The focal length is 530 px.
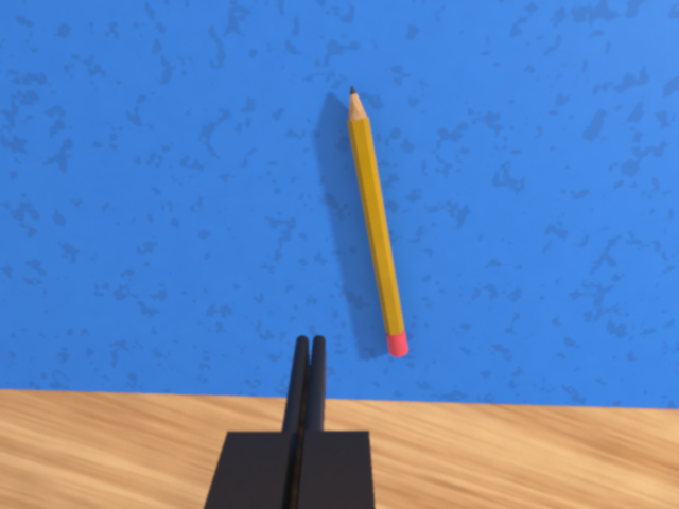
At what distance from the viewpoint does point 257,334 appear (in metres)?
0.256

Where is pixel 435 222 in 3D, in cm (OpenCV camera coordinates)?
(4.2, -1.4, 23.1)

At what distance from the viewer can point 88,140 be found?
0.224m

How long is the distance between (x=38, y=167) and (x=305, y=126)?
117 millimetres

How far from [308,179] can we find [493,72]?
3.37 inches

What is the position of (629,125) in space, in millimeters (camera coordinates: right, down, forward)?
(116, -52, 213)

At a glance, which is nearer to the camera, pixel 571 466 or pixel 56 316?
pixel 56 316

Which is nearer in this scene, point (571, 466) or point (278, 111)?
point (278, 111)

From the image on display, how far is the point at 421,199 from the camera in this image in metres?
0.228

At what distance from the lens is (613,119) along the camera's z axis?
212 mm

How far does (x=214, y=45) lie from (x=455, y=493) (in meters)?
0.255

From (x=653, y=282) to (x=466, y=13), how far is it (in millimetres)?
144

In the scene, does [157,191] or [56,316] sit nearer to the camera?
[157,191]

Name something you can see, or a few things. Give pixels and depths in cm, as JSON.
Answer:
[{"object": "pencil", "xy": [376, 225], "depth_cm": 22.4}]

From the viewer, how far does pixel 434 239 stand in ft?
0.769

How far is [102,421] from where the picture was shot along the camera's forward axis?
0.928 ft

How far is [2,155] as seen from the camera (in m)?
0.228

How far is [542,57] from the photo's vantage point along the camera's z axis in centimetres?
20.5
